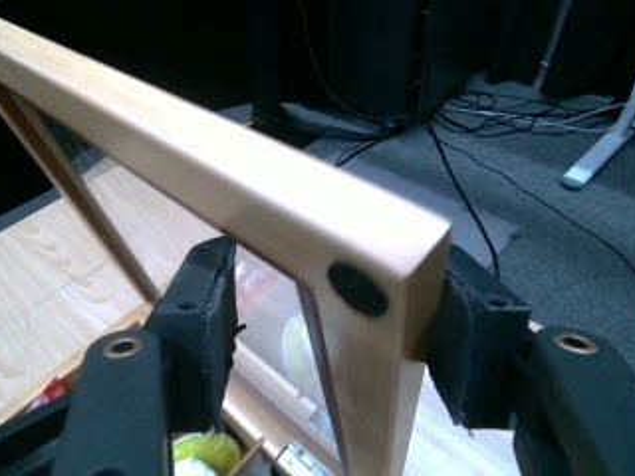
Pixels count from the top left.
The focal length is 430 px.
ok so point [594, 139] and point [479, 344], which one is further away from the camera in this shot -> point [594, 139]
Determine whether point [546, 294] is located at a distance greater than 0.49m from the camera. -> yep
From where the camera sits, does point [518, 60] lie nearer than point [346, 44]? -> nope
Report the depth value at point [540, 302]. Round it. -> 1.2m
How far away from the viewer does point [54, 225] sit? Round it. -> 0.5m
